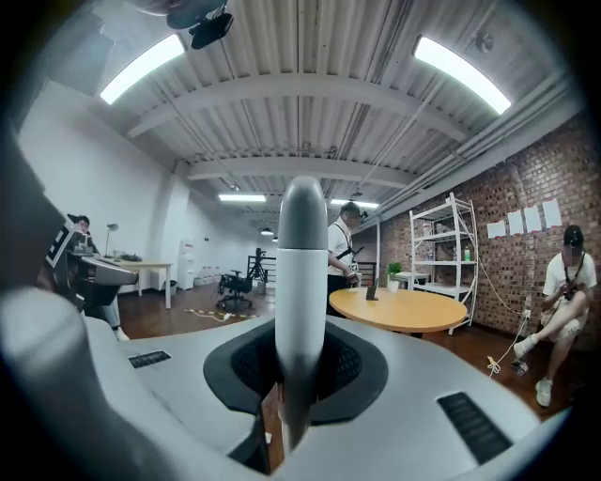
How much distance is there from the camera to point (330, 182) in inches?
172.14

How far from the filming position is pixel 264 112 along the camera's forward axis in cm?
197.6

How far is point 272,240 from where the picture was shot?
700.7cm

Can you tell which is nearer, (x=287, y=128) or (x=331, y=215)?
(x=287, y=128)

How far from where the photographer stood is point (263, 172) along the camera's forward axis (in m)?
3.25

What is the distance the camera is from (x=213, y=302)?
3018 mm

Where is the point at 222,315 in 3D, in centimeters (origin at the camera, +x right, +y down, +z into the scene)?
(-152.1, 153.5, 242.9)

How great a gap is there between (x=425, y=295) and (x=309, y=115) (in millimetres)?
3111

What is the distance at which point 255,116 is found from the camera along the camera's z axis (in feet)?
6.71

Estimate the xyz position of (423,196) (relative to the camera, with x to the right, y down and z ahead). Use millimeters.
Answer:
(3576, -1178, 3203)

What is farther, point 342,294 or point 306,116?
point 306,116

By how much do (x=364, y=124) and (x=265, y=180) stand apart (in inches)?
133.11

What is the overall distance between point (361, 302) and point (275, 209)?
6.26 m

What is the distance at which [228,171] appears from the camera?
3.20 meters

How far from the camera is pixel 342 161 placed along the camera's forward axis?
3.19 metres

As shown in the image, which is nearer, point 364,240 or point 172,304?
point 172,304

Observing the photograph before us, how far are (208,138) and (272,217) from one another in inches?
182.66

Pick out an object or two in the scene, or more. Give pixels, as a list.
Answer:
- handle (302, 273)
